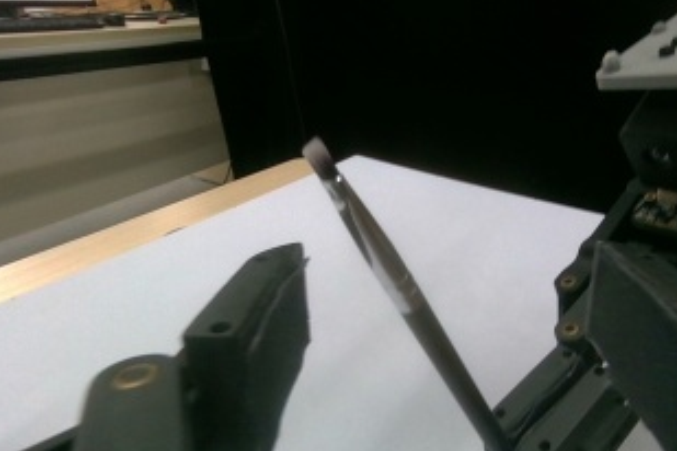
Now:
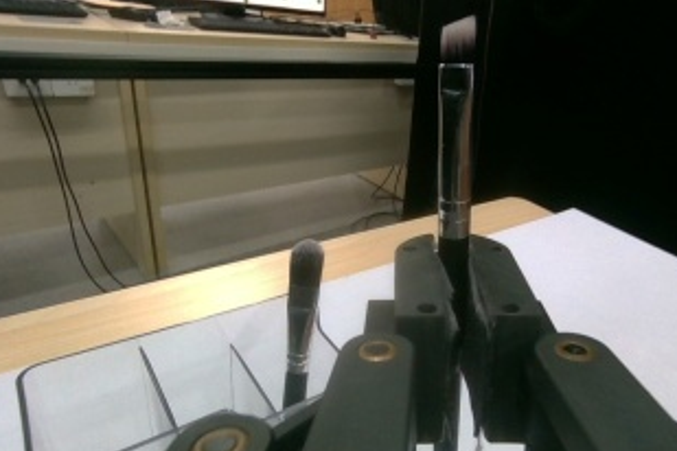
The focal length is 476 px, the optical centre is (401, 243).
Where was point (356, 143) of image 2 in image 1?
[175, 143]
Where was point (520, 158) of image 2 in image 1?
[345, 122]
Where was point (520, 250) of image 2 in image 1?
[278, 212]
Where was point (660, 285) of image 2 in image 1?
[435, 214]
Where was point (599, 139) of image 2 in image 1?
[409, 84]
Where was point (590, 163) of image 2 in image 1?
[408, 111]
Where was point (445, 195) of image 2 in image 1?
moved
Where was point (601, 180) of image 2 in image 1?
[422, 126]
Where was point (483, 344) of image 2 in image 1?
on the gripper
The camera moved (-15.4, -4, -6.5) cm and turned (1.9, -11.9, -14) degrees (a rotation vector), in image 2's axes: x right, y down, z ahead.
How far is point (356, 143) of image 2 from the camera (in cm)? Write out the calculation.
In image 1: (175, 143)
Lens distortion: small
Without the rotation = (175, 143) rotated by (-1.9, 11.9, 14) degrees = (313, 129)
Shift in x = 313 − 356 = -43 px
Pixels from centre = 313 − 401 = -88 px
Depth = (focal length × move right − pixels from centre × move ahead) / shift = (476 × (-15.4) − (-88) × (-6.5)) / (-43) = (-7330.4 − 572) / (-43) = -7902.4 / (-43) = 183.8 cm
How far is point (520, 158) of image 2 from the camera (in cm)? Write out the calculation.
In image 1: (345, 122)
Lens distortion: small
Without the rotation = (345, 122) rotated by (-1.9, 11.9, 14) degrees = (472, 140)
Shift in x = 472 − 520 = -48 px
Pixels from centre = 472 − 401 = 71 px
Depth = (focal length × move right − pixels from centre × move ahead) / shift = (476 × (-15.4) − 71 × (-6.5)) / (-48) = (-7330.4 − (-461.5)) / (-48) = -6868.9 / (-48) = 143.1 cm
